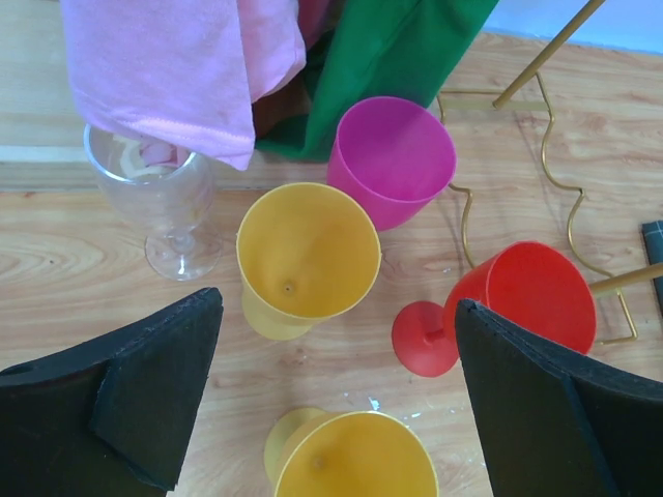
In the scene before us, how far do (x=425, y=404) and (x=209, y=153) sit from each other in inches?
12.00

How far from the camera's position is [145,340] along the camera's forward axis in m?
0.095

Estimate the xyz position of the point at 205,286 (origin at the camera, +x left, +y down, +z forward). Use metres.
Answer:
(0.123, 0.032, 0.374)

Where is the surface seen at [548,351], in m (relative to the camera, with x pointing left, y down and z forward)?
(-0.049, 0.023, 0.094)

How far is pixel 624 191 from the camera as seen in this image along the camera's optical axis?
540mm

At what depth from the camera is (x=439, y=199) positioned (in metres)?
0.466

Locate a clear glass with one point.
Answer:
(155, 186)

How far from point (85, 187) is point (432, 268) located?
13.82 inches

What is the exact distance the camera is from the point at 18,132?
1.231 feet

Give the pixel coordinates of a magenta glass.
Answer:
[394,155]

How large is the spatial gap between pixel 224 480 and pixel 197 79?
306 mm

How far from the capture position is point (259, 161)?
37.1 centimetres

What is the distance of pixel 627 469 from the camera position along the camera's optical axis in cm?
6.2

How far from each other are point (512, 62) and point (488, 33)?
5.6 cm

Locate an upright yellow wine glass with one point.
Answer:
[306, 254]

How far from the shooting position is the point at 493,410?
111mm

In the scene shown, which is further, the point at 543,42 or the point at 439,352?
the point at 543,42

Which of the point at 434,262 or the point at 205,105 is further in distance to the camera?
the point at 434,262

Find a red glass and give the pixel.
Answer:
(523,300)

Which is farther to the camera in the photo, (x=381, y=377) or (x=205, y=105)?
(x=381, y=377)

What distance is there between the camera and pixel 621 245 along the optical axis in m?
0.507
